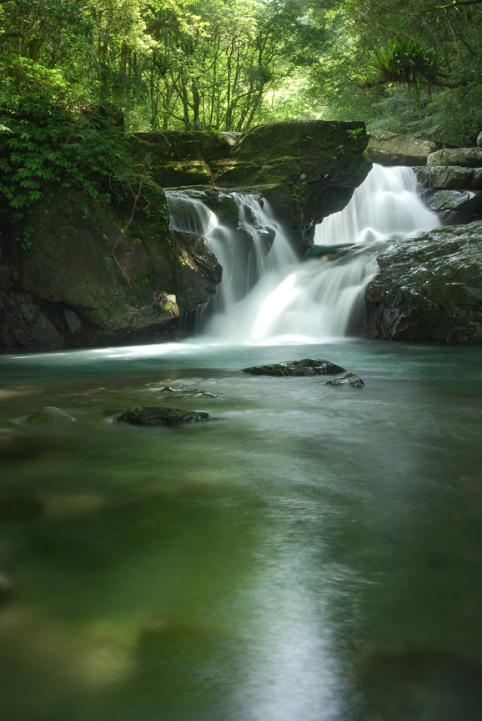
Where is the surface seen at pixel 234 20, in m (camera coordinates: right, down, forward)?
(-0.23, -12.70, 19.98)

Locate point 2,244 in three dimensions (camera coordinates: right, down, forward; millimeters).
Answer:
(-4462, -2157, 9984)

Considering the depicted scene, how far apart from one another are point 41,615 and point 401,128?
24373mm

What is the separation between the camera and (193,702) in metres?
1.48

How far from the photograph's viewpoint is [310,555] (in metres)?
2.28

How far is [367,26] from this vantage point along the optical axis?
16391mm

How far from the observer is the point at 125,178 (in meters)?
9.98

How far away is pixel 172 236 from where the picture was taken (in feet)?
34.8

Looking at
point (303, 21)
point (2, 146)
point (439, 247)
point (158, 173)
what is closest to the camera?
point (2, 146)

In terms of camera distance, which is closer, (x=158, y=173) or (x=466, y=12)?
(x=158, y=173)

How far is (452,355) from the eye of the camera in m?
8.70

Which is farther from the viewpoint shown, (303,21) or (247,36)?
(303,21)

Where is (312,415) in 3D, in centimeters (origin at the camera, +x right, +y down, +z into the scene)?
(64, 50, 478)

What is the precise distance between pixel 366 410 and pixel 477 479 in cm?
182

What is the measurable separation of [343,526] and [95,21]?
1562 centimetres

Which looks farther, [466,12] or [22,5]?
[466,12]

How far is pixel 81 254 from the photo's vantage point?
9.84 m

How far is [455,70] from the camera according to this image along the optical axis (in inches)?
620

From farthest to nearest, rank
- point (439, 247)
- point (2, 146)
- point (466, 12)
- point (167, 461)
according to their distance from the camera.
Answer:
point (466, 12) → point (439, 247) → point (2, 146) → point (167, 461)

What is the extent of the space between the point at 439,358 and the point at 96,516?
702cm

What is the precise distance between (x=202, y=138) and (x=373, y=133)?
9.03 m

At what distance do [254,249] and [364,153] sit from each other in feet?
14.4

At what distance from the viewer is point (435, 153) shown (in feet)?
61.6
